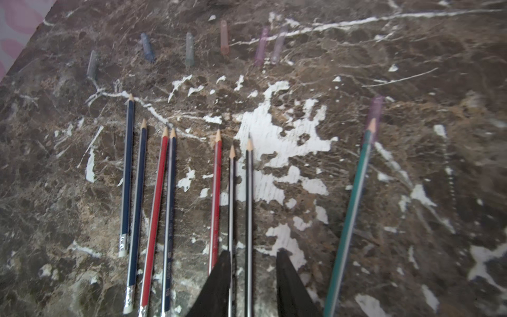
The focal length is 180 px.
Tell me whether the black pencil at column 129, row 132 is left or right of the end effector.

Left

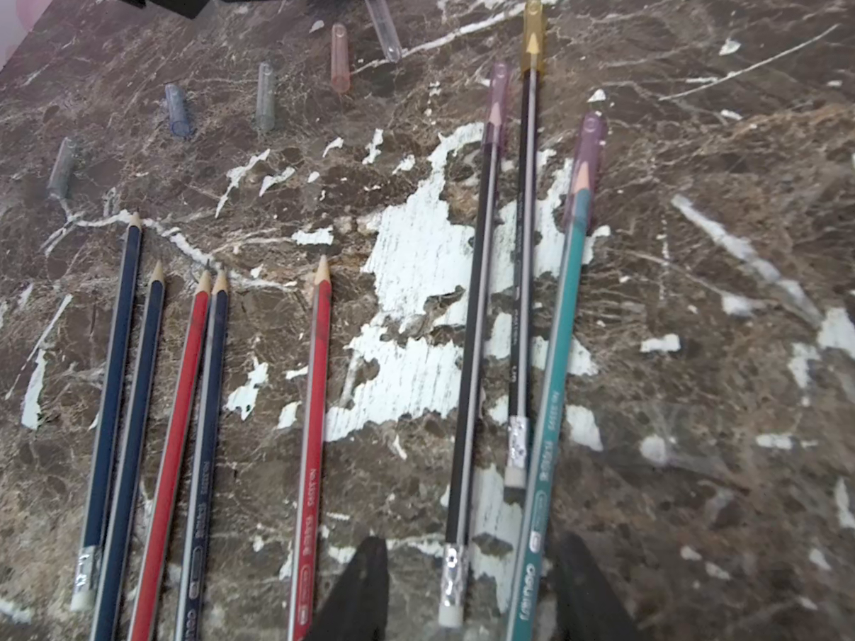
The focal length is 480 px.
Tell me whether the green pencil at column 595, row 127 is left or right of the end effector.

Right

